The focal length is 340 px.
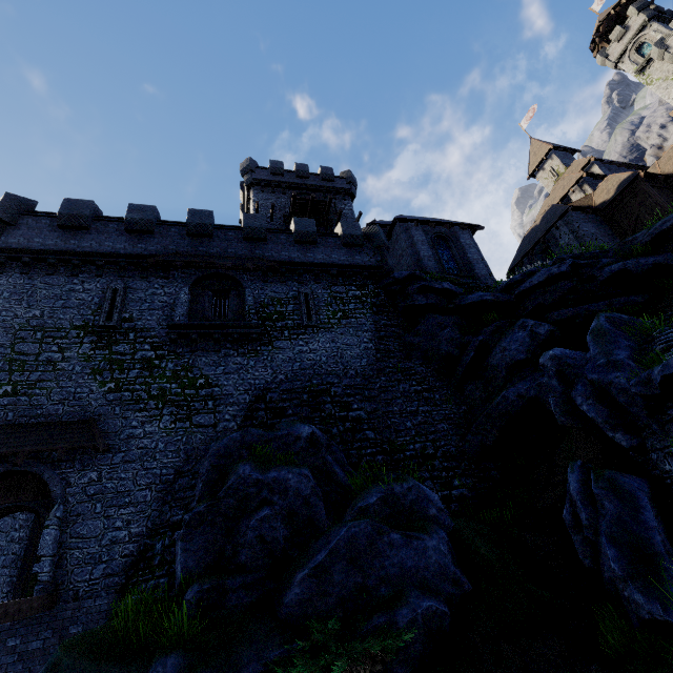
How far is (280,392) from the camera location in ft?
49.6

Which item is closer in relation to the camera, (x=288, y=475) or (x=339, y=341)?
(x=288, y=475)

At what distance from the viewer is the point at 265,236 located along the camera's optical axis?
19.6 metres

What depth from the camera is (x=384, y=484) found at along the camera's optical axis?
10359 mm

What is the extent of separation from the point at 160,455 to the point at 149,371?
373cm

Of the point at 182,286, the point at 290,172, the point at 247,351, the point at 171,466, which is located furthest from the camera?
the point at 290,172

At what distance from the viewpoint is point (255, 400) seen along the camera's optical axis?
588 inches

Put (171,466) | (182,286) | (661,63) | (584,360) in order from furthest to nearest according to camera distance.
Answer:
(661,63) → (182,286) → (171,466) → (584,360)

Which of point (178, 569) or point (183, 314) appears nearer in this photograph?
point (178, 569)

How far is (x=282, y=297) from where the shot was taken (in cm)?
1841

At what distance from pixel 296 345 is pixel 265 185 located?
70.9ft

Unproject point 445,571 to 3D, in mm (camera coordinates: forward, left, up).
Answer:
(8086, -2615, -5648)

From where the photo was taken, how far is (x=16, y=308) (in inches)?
583

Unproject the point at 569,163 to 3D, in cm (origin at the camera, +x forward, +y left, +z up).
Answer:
(3825, -2648, 1966)

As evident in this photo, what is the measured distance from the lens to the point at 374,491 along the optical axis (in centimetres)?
1006

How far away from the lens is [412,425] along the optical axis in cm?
1529

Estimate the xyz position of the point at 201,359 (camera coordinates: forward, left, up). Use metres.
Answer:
(15.45, 6.21, -1.04)

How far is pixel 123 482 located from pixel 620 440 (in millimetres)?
15889

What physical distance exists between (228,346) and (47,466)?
7.76m

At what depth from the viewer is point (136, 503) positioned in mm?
11992

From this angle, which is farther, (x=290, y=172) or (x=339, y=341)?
(x=290, y=172)

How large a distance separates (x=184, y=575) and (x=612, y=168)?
44418mm

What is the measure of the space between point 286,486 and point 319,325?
31.4ft
